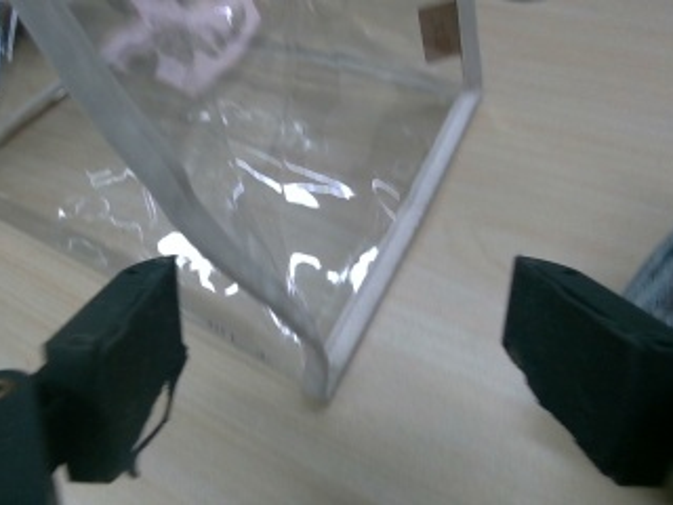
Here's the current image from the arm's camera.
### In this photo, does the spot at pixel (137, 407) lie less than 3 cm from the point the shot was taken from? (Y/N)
N

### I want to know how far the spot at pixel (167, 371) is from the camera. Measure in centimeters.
Its depth is about 8.3 cm.

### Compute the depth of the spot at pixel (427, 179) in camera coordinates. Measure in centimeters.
The depth is 23.4 cm.

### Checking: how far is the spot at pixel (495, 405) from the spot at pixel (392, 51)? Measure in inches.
They're about 9.4 in apart.

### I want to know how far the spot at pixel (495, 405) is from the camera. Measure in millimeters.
Depth: 165 mm.

